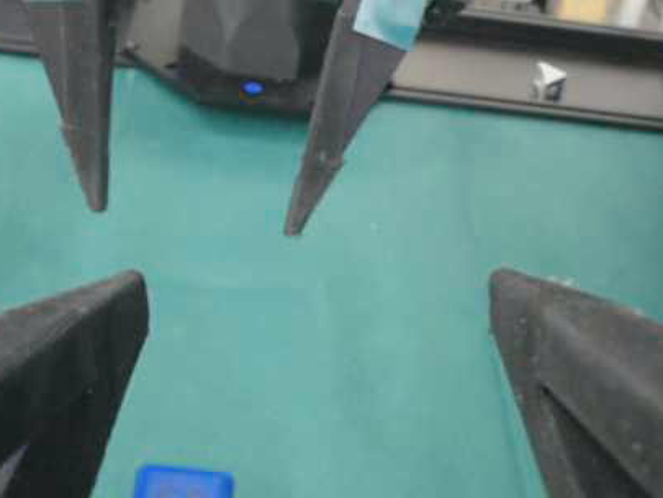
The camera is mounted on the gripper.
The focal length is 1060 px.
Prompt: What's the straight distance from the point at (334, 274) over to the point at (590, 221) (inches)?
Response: About 7.4 inches.

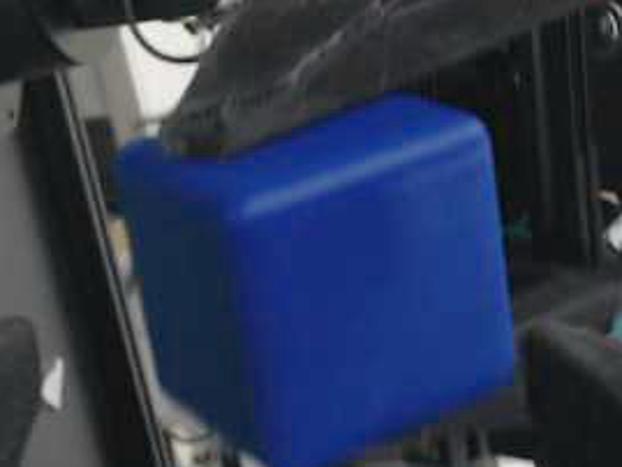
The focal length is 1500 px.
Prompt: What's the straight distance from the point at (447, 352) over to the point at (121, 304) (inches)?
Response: About 24.1 inches.

